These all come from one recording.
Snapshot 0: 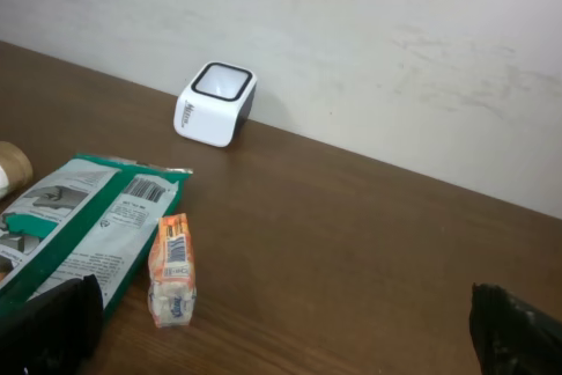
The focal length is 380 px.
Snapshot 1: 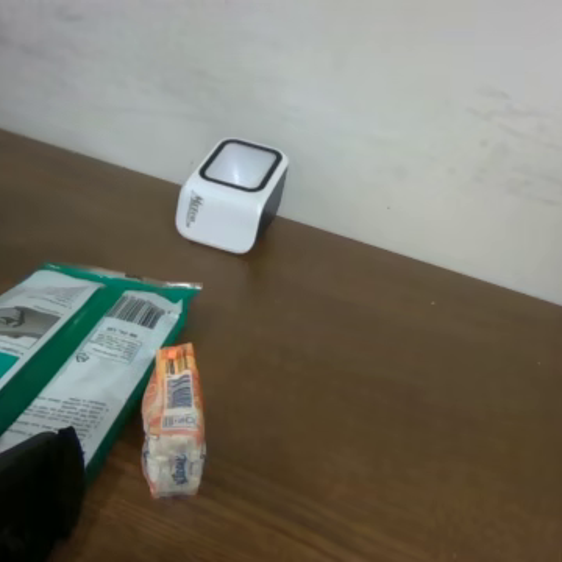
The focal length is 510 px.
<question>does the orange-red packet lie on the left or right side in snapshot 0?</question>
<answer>left</answer>
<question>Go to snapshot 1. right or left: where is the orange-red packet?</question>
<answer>left</answer>
